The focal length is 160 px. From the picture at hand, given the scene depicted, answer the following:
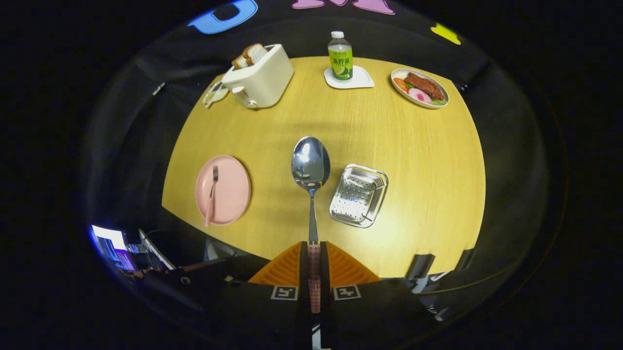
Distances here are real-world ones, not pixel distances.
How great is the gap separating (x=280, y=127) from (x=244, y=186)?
205mm

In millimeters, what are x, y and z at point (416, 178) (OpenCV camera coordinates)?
(227, -8, 304)

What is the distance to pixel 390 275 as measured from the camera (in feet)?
0.88

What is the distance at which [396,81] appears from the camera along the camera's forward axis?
1.133 feet

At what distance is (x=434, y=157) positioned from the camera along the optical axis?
0.30 m

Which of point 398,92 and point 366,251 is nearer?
point 366,251

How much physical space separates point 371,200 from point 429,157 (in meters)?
0.19

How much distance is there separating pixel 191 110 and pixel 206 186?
0.92 m

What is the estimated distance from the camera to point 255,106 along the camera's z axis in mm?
399

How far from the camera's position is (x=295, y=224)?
13.38 inches

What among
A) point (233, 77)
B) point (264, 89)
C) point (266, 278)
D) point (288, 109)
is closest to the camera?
point (266, 278)

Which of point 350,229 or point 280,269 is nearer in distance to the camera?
point 280,269

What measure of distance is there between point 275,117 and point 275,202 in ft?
0.91

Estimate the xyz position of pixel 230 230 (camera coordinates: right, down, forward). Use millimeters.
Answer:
(-227, 153, 370)

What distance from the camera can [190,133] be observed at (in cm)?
51.4

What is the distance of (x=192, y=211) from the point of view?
1.358ft

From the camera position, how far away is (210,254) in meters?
0.86

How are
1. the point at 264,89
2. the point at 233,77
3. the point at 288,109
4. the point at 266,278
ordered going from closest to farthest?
1. the point at 266,278
2. the point at 233,77
3. the point at 264,89
4. the point at 288,109

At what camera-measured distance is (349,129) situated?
361 millimetres

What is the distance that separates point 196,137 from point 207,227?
16.05 inches

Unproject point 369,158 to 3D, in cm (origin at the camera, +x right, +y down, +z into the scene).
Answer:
(12.0, -5.8, 33.6)

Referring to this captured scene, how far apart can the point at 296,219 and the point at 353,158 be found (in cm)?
20.1
